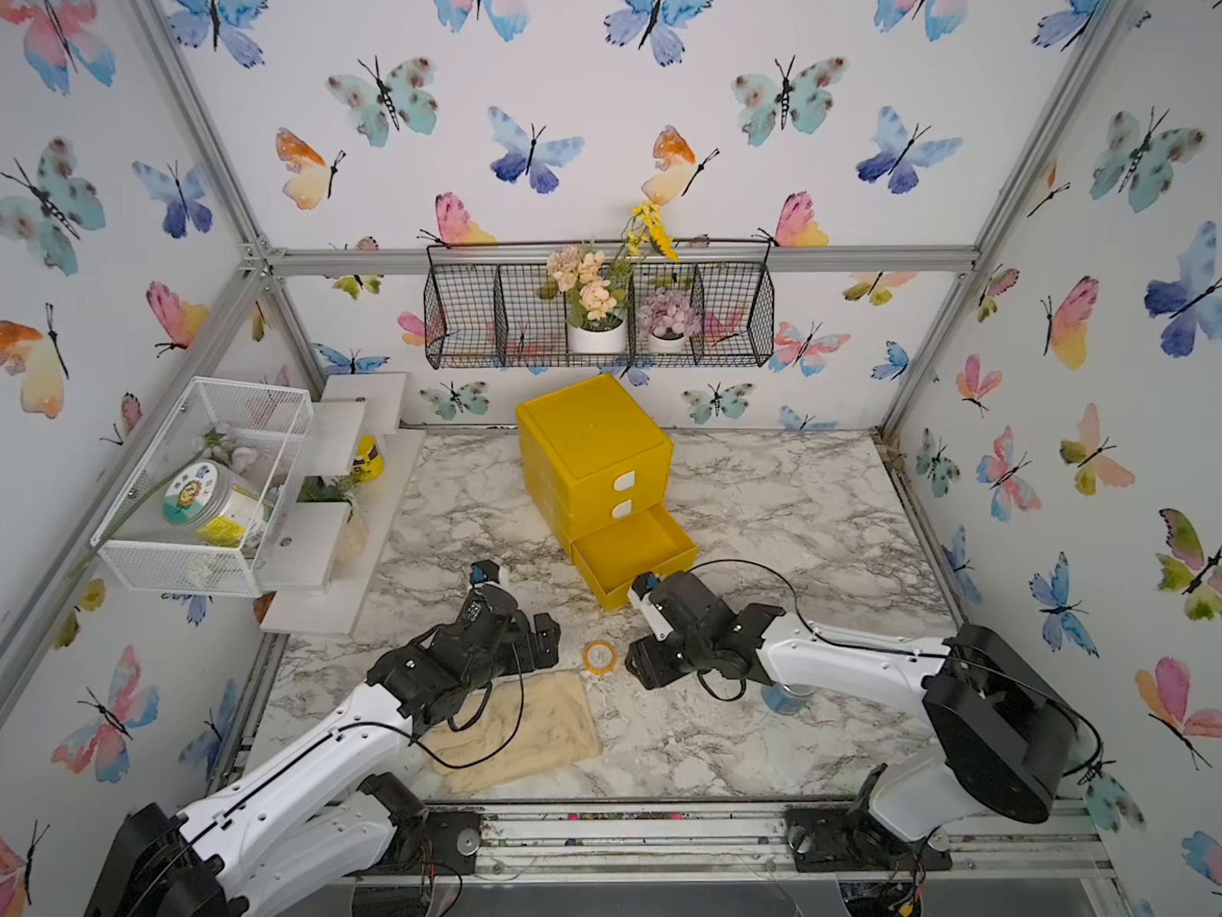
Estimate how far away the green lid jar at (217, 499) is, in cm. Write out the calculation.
Edge pixels: (205, 527), (229, 471)
Real size ≈ 6.6 cm
Size in pixels = √((229 - 205)² + (527 - 471)²) = 61 px
Focal length ≈ 580 px
Depth = focal length · real size / size in pixels = 580 · 6.6 / 61 = 62.8 cm
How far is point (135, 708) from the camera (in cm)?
72.5
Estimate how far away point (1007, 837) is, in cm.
76.5
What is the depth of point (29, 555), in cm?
57.6
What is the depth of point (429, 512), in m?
1.106
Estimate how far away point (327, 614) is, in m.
0.955
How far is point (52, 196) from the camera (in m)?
0.624
